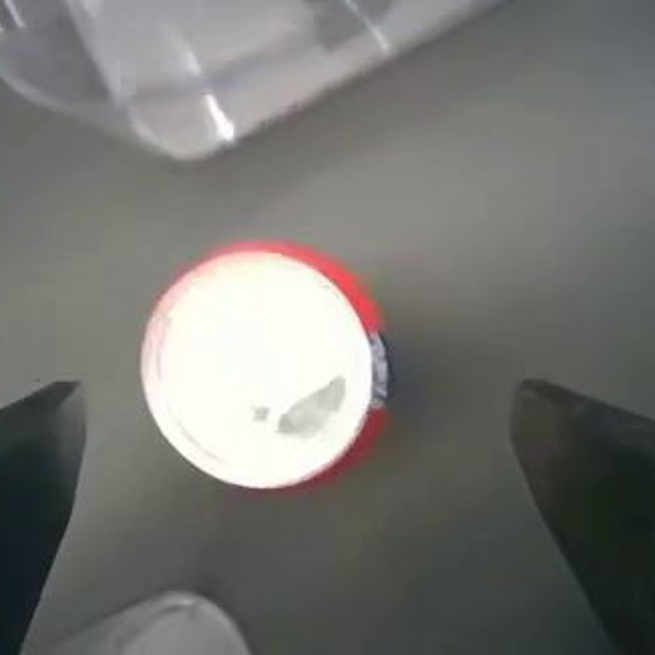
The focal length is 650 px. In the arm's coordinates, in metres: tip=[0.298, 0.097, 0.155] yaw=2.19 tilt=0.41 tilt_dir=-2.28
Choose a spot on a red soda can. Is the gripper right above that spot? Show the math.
Red soda can: pixel (262, 358)
Going straight down, the gripper lands at: (301, 391)
Offset right in the picture ≈ -0.009 m
Offset up in the picture ≈ 0.008 m
Picture right, in the arm's axes = (cos(yaw), sin(yaw)) = (cos(2.19), sin(2.19)) = (-0.580, 0.814)
Picture up, in the arm's axes = (-sin(yaw), cos(yaw)) = (-0.814, -0.580)
Move = offset right × picture right + offset up × picture up = -0.009 × (-0.580, 0.814) + 0.008 × (-0.814, -0.580) = (-0.001, -0.012) m
Target = tip + move = (0.298, 0.097) + (-0.001, -0.012) = (0.297, 0.085) m
Distance to move = √((-0.001)² + (-0.012)²) = 0.012 m
Lined up (within 0.02 m)? 0.012 < 0.02, so yes
